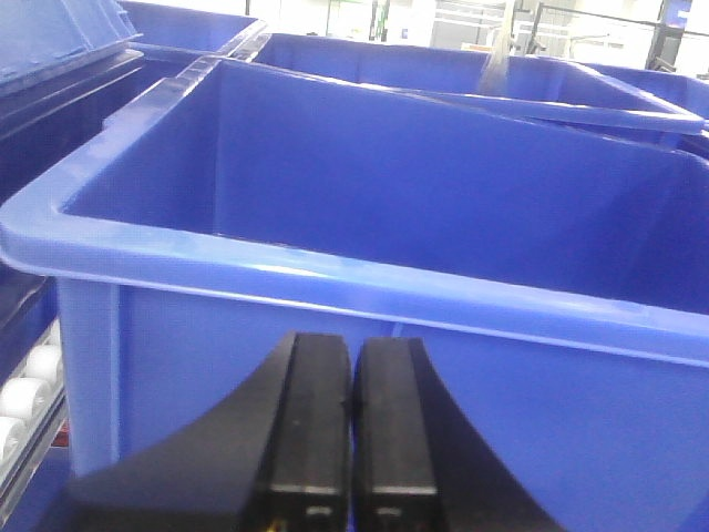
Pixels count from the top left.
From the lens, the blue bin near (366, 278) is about 7.1 inches away.
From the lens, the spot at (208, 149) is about 18.2 inches away.
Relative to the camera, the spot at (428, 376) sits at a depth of 3.9 inches.
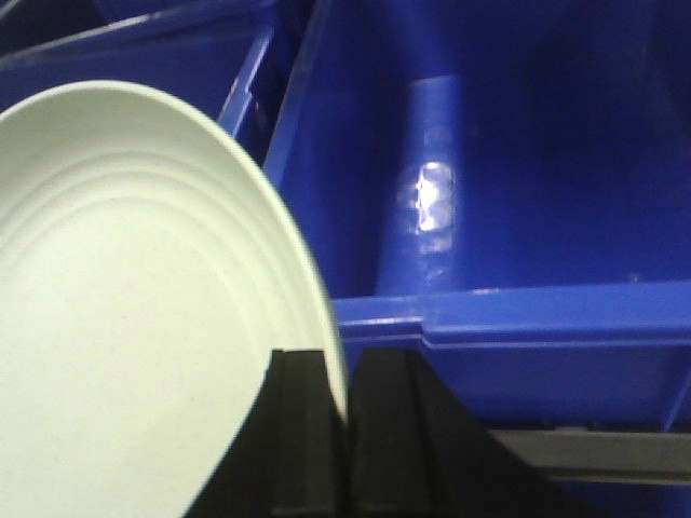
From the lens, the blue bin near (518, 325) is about 9.5 inches away.
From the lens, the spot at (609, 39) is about 22.8 inches away.
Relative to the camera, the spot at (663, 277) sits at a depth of 16.8 inches.
